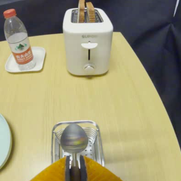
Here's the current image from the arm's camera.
I'd like the distance from the camera to pixel (116,122). In centimetres, please.
33.3 centimeters
How far back from the lens is the small white tray at pixel (36,62) (centimetres)?
46.8 centimeters
What's the distance to the counter at pixel (55,96) from the camera position (centimetres)?
38.2 centimeters
Check whether the distance from the camera to the white toaster at pixel (87,42) is below 71 centimeters. (yes/no)
Yes
Check whether the distance from the camera to pixel (128,74) exceeds 100 centimeters. (yes/no)
No
the depth at pixel (46,7) (centimetres)?
58.6 centimeters
